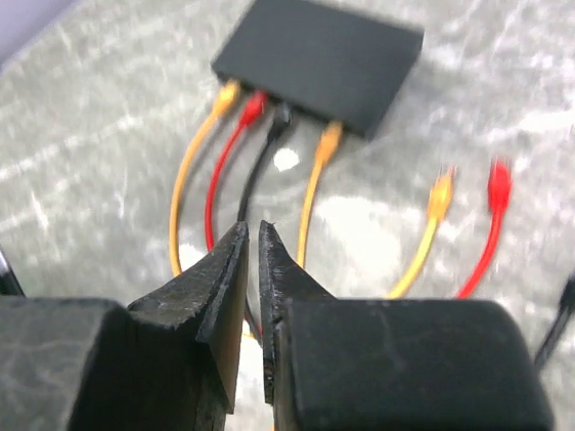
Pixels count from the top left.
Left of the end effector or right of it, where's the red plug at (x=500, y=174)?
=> Right.
